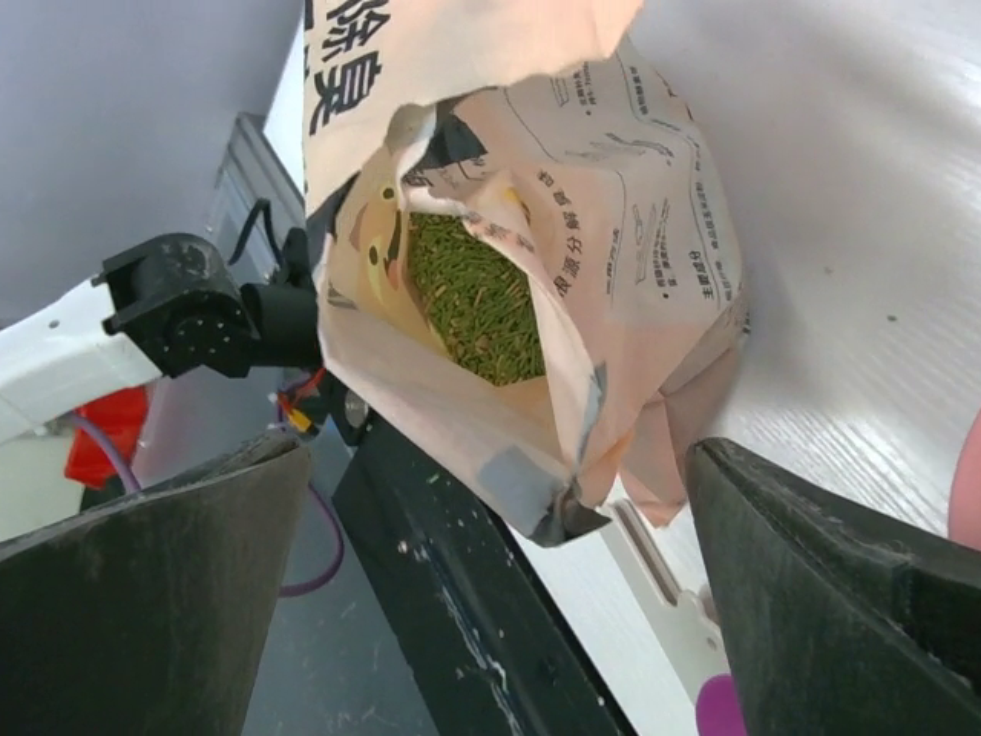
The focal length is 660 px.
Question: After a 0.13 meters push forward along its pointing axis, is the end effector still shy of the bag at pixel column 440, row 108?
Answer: No.

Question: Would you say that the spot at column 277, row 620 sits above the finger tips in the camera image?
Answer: No.

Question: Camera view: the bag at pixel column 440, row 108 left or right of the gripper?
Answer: Left.

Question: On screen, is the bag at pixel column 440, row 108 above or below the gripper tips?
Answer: Above.

